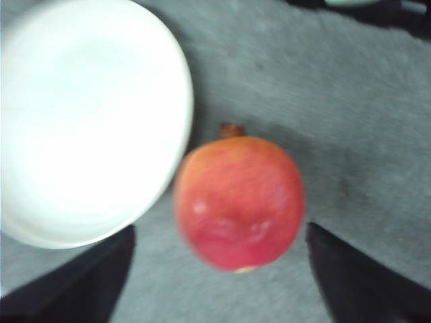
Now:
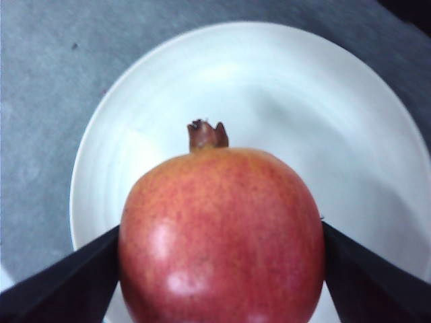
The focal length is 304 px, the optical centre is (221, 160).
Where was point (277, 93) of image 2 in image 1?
[91, 43]
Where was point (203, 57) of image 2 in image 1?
[35, 40]
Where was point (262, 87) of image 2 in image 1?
[80, 43]
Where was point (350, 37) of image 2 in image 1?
out of view
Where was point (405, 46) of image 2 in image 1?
out of view
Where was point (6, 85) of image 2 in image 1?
out of view
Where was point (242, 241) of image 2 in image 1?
moved
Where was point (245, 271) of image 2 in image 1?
moved
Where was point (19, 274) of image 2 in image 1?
out of view
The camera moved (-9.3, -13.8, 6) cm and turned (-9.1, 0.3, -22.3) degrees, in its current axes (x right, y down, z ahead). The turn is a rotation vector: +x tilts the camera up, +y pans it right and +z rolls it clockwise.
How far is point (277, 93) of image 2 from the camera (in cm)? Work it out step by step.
In image 1: (91, 43)
Lens distortion: small
Corrected for the turn = (91, 43) rotated by (9.1, -0.3, 22.3) degrees = (146, -62)
Parallax in y = -62 - 93 = -155 px
Pixels from centre = -62 - 160 = -222 px
Depth = (focal length * move down - pixels from centre * move ahead) / parallax = (304 * (-13.8) - (-222) * 6) / (-155) = (-4195.2 - (-1332)) / (-155) = -2863.2 / (-155) = 18.5 cm
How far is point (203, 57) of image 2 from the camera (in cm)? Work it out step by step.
In image 1: (35, 40)
Lens distortion: small
Corrected for the turn = (35, 40) rotated by (9.1, -0.3, 22.3) degrees = (90, -91)
Parallax in y = -91 - 57 = -148 px
Pixels from centre = -91 - 160 = -251 px
Depth = (focal length * move down - pixels from centre * move ahead) / parallax = (304 * (-13.8) - (-251) * 6) / (-148) = (-4195.2 - (-1506)) / (-148) = -2689.2 / (-148) = 18.2 cm
